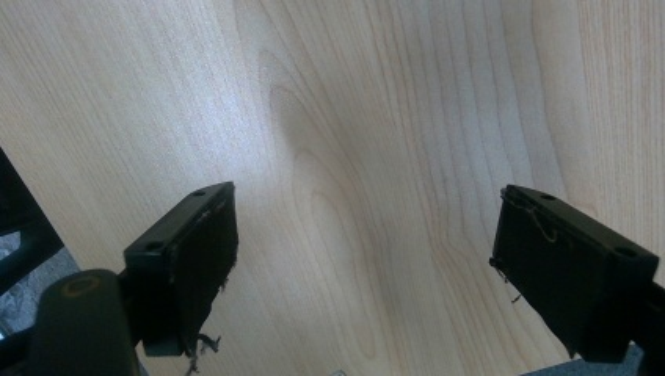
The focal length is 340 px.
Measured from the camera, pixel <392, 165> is 160 mm away.
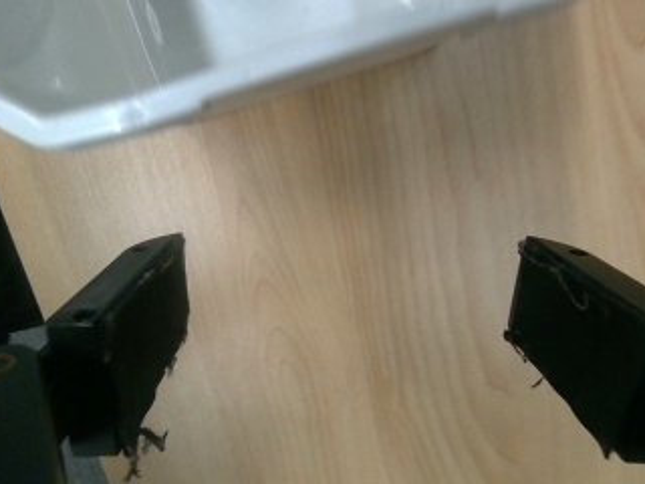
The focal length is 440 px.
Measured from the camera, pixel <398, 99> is 230 mm away.
